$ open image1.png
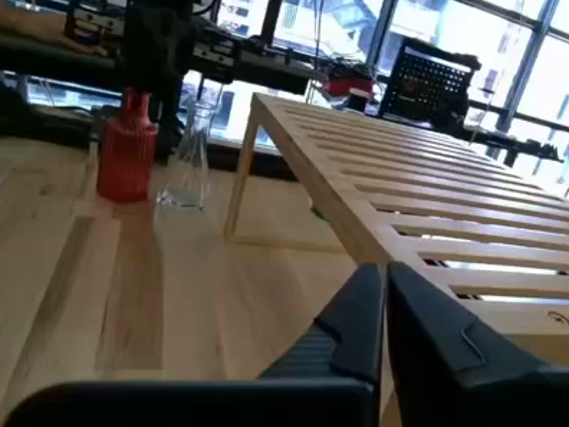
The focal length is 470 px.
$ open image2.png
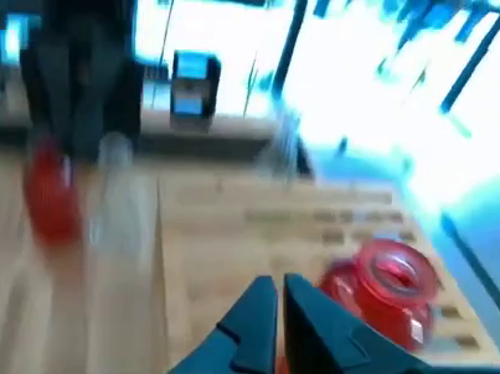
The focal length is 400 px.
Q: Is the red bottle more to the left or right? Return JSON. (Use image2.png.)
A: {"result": "left"}
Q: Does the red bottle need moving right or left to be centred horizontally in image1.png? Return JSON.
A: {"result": "right"}
